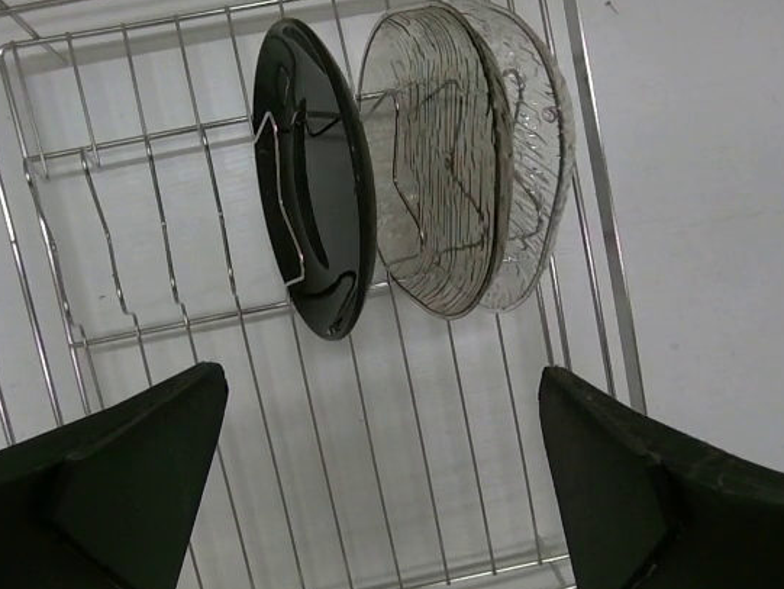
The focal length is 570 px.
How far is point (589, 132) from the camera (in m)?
0.363
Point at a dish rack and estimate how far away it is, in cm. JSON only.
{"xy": [378, 475], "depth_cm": 37.1}
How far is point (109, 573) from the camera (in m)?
0.092
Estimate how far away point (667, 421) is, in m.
0.383
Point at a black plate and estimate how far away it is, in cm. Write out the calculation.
Pixel: (320, 208)
Edge pixels: (296, 20), (335, 339)
Span in the image = √((335 - 296)² + (339 - 20)²) = 321 px
Actual span ≈ 14.0 cm
Depth = focal length · actual span / span in the image = 570 · 14.0 / 321 = 24.9 cm
